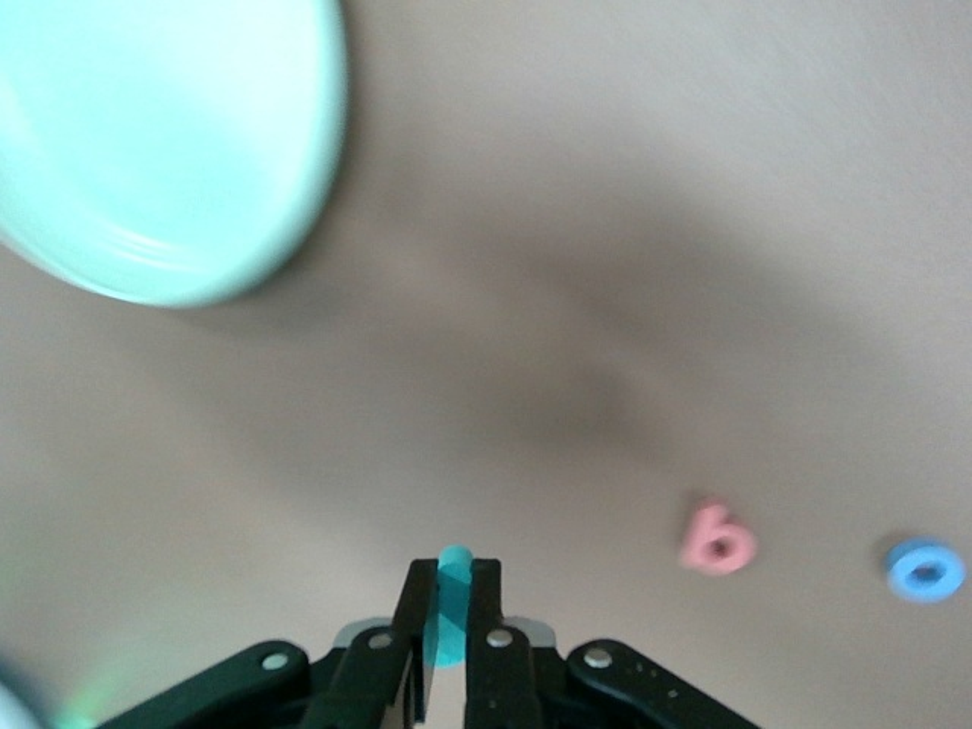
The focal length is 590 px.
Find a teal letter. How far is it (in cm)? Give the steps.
Position in the image: (451, 564)
Endpoints: (441, 666), (452, 545)
Apparent size = sqrt((452 - 441)^2 + (666 - 545)^2) = 121 px
Actual size: about 3.2 cm
Depth = focal length * actual size / apparent size = 590 * 3.2 / 121 = 15.6 cm
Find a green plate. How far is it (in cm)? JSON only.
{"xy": [167, 151], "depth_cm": 24.4}
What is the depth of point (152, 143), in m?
0.244
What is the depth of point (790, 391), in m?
0.225
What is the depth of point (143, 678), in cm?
40.9
